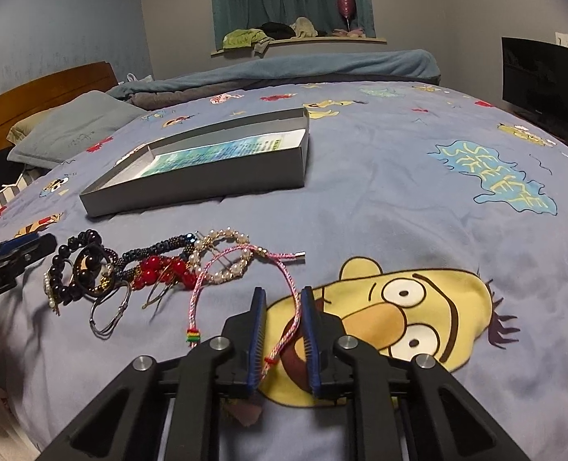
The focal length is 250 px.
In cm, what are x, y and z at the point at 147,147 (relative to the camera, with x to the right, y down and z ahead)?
(-25.1, -15.4, 39.7)

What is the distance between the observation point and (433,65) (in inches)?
34.11

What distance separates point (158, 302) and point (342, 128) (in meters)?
0.335

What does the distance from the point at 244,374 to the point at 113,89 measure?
1.750 meters

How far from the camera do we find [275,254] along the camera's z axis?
14.7 centimetres

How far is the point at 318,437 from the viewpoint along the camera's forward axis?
0.079 meters

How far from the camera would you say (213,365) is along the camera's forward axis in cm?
6.7

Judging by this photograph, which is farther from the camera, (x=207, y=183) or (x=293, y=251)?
(x=207, y=183)

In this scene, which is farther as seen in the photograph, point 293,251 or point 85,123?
point 85,123

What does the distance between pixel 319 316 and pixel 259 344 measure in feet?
0.085

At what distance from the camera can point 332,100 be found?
59.9 centimetres

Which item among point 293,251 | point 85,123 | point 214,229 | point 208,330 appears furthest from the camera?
point 85,123

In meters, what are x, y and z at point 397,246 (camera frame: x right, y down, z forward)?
(0.065, 0.009, 0.134)

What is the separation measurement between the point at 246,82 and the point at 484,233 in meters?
1.235

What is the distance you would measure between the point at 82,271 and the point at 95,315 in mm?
51

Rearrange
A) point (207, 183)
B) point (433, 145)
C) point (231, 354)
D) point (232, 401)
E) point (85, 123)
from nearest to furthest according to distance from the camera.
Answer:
1. point (231, 354)
2. point (232, 401)
3. point (207, 183)
4. point (433, 145)
5. point (85, 123)

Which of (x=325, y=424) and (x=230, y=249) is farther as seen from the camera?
(x=230, y=249)

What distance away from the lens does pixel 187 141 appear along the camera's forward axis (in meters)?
0.390

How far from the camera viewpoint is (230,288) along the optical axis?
0.137 metres

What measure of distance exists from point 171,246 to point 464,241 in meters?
0.203

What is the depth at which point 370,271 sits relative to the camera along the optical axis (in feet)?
0.425

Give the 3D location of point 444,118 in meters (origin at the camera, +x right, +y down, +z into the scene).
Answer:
(0.312, -0.220, 0.381)

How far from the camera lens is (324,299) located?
12.4cm
